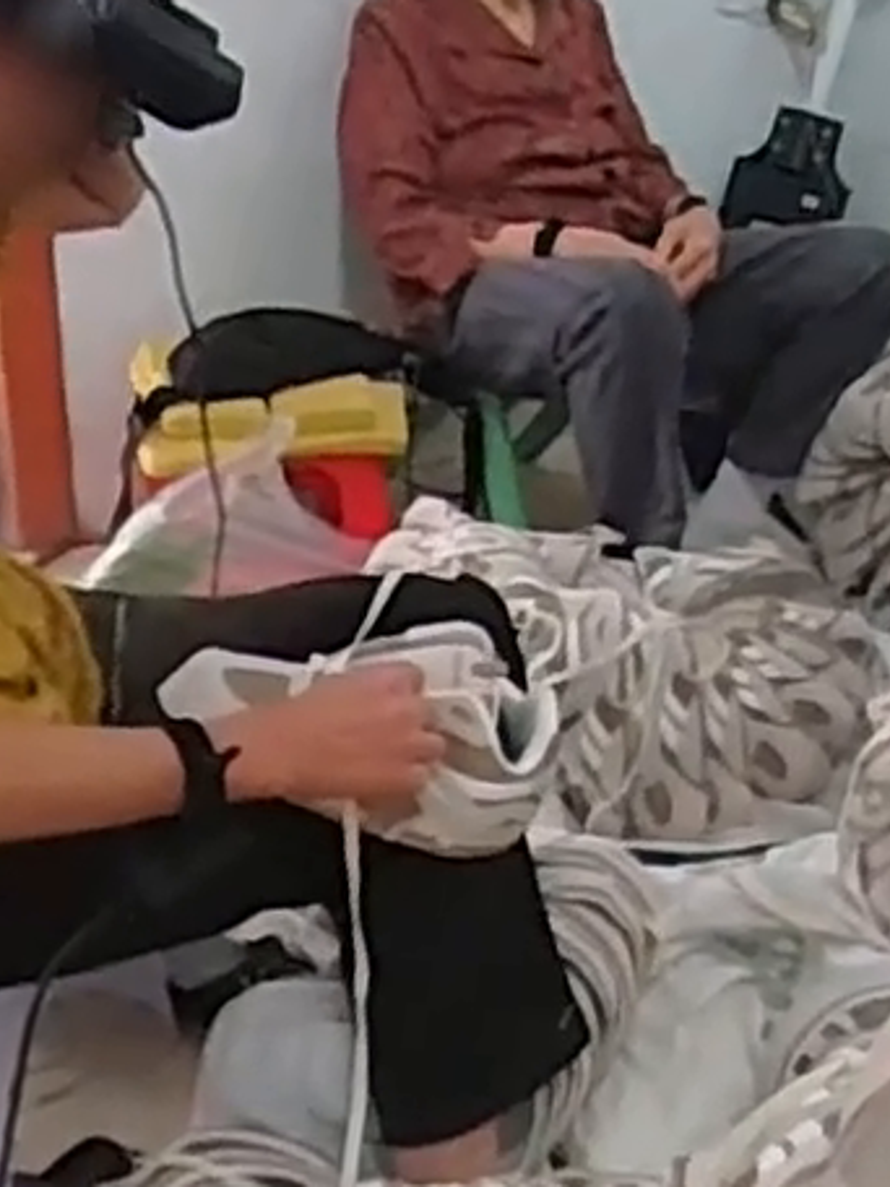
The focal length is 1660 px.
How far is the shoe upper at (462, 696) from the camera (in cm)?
105.6
